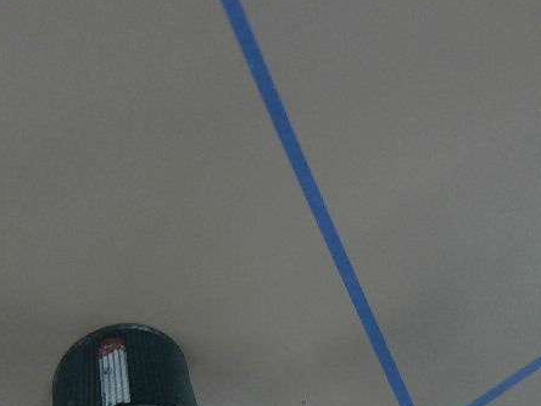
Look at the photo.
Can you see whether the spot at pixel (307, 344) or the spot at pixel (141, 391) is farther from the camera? spot at pixel (307, 344)
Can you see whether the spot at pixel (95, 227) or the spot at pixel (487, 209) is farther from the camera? spot at pixel (487, 209)
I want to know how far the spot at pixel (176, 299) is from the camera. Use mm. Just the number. 366
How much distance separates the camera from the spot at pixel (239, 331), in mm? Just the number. 383
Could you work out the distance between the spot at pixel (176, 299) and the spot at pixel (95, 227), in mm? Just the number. 69
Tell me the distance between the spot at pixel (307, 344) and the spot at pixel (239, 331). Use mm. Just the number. 52
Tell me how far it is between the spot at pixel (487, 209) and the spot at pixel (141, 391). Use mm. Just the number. 278
